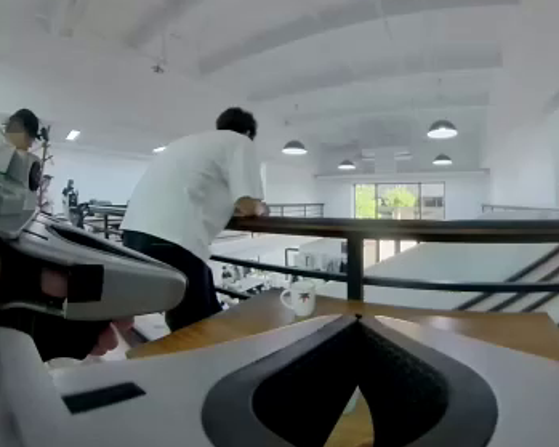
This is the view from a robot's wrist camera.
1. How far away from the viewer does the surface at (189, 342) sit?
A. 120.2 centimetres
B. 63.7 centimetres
B. 63.7 centimetres
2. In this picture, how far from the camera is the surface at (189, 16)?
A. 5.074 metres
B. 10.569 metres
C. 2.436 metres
C. 2.436 metres
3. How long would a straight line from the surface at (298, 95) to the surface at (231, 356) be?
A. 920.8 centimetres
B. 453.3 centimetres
B. 453.3 centimetres
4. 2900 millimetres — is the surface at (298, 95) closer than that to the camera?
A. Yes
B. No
B. No
